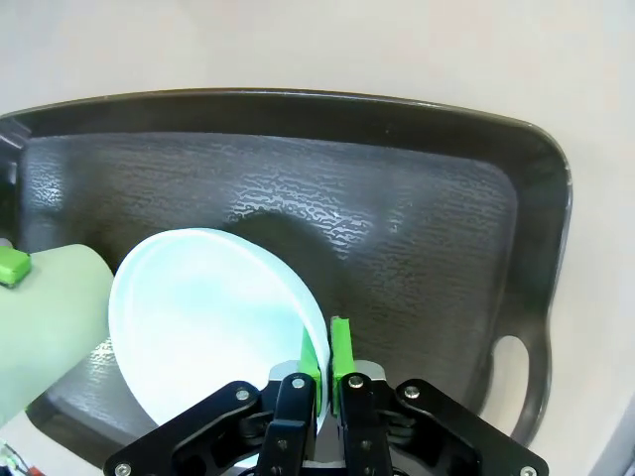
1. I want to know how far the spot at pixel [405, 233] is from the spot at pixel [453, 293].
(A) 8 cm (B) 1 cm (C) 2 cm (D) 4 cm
(D) 4 cm
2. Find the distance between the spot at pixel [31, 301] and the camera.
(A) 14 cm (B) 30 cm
(A) 14 cm
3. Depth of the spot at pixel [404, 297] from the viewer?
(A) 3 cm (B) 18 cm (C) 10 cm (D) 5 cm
(B) 18 cm
